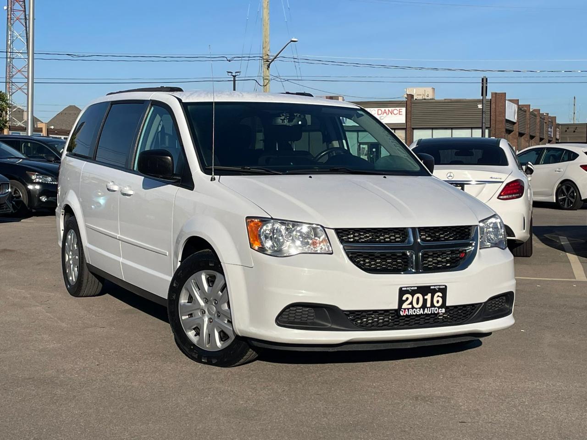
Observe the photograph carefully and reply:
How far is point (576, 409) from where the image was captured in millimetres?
4195

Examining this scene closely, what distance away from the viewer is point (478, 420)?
4.00 metres

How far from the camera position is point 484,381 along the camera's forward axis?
15.4 ft

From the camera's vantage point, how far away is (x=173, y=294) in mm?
5094

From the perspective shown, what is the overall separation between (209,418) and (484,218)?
6.94 feet

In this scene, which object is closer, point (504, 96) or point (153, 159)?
point (153, 159)

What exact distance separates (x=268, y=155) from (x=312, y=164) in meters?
0.32

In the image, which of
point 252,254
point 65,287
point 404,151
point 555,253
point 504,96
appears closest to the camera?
point 252,254

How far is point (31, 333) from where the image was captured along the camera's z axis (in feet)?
19.0

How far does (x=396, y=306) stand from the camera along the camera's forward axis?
4.47 meters

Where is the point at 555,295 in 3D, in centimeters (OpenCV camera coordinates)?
(251, 73, 753)

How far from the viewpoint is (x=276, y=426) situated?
3887mm

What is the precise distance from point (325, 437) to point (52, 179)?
1246cm

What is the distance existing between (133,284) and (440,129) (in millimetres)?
54362

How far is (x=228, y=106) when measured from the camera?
586cm

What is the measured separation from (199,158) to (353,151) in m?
1.34

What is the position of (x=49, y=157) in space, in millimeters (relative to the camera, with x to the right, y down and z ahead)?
(-5512, -1405, 17797)

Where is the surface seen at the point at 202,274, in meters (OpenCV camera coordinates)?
(-0.56, 0.34, 4.88)

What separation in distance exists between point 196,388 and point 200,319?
0.56 meters

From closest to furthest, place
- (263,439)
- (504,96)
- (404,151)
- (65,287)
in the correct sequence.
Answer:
1. (263,439)
2. (404,151)
3. (65,287)
4. (504,96)

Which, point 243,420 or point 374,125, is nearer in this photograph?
point 243,420

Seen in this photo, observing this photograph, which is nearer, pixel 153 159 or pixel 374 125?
pixel 153 159

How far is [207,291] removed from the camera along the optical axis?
486 centimetres
